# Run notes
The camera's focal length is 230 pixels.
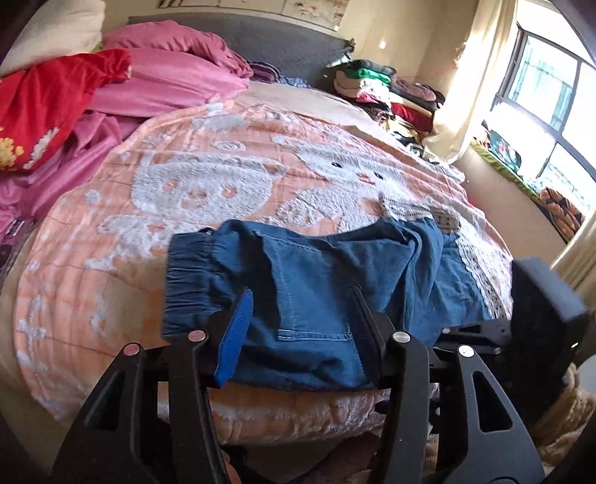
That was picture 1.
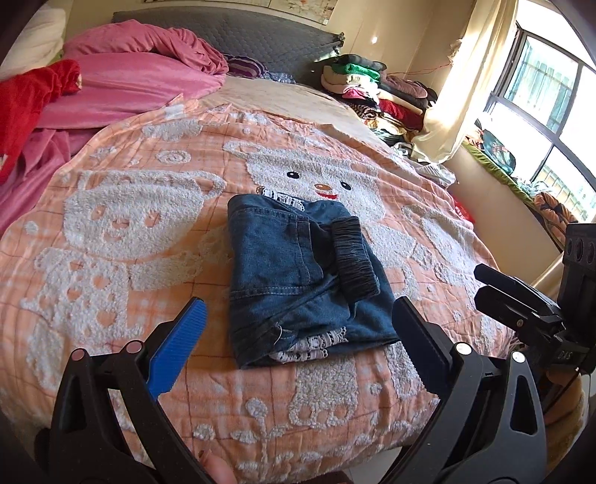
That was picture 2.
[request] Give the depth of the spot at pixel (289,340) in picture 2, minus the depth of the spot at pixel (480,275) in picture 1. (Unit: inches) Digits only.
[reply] -7.3
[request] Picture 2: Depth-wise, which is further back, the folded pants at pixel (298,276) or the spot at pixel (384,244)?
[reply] spot at pixel (384,244)
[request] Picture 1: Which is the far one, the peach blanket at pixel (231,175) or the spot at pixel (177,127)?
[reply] spot at pixel (177,127)
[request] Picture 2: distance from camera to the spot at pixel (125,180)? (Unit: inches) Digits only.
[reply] 10.7
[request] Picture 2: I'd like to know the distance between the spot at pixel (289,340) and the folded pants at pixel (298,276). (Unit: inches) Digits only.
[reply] 2.4
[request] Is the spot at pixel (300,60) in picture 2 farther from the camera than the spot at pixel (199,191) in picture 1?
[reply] Yes
